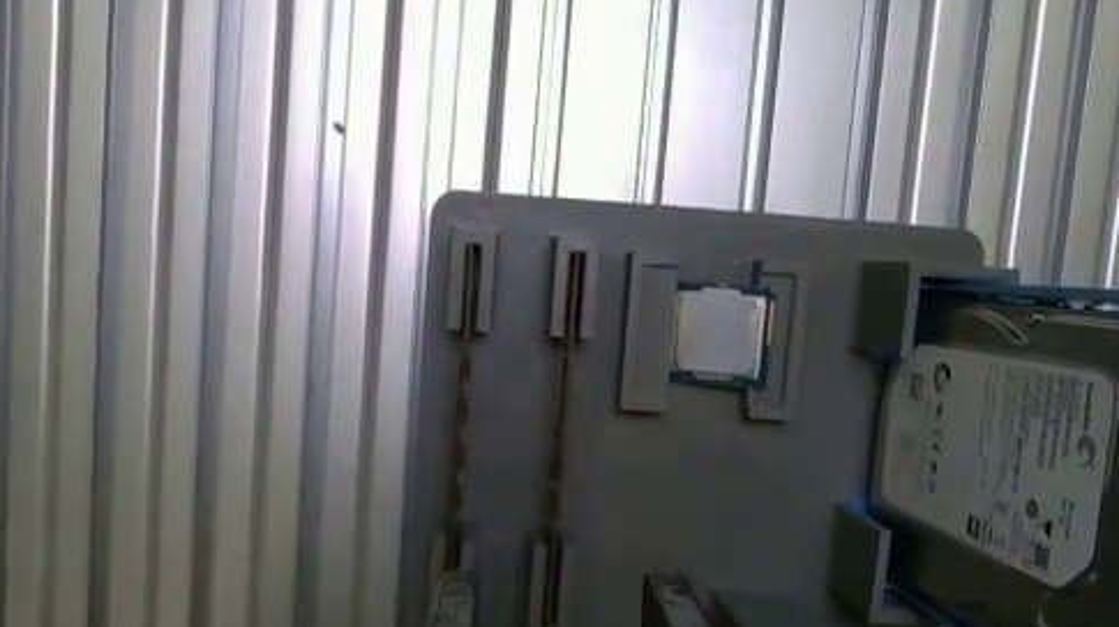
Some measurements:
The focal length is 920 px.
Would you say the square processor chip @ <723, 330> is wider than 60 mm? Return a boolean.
false

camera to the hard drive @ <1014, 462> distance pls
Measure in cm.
Roughly 26 cm from the viewpoint.

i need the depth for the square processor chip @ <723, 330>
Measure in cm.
It's roughly 33 cm from the lens.

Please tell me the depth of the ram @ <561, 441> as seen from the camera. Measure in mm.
Somewhere near 337 mm.

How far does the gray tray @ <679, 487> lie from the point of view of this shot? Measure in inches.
About 14 in.

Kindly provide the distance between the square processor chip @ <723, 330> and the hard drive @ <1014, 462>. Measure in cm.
10 cm

